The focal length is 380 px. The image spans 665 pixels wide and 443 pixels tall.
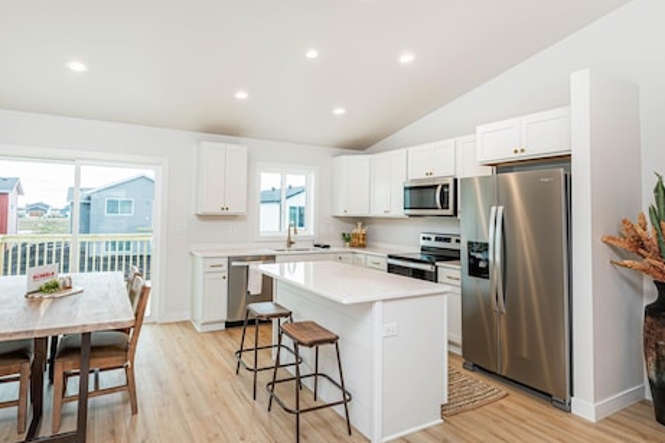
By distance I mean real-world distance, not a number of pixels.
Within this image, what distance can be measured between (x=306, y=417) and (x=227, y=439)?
575mm

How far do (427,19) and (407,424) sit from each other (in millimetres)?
2985

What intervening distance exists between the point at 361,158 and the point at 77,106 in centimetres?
359

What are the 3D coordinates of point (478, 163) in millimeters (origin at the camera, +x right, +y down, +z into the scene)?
(1405, -581, 3932)

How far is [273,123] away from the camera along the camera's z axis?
15.7 feet

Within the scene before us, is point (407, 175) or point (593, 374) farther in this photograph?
point (407, 175)

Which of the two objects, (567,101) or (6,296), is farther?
(567,101)

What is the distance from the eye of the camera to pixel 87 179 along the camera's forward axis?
4232mm

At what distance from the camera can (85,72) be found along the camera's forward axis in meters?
3.24

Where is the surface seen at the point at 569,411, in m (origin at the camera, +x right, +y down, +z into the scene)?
(1.64, 1.34, 2.95)

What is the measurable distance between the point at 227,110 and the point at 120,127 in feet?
4.39

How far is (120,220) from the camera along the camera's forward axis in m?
4.45

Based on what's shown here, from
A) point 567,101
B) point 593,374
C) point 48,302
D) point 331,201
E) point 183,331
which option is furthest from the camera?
point 331,201

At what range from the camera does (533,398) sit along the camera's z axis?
3.14 meters

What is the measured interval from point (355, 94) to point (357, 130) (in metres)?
1.07

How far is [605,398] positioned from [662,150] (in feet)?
6.17

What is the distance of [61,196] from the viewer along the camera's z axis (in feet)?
13.5

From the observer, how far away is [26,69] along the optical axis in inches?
121

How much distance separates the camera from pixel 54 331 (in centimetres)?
187

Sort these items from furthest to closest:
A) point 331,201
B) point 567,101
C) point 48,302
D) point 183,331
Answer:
point 331,201 > point 183,331 > point 567,101 > point 48,302

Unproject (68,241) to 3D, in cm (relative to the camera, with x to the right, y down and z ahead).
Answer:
(-312, 23, 418)

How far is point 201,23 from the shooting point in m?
2.82

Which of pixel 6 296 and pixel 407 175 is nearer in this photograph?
pixel 6 296
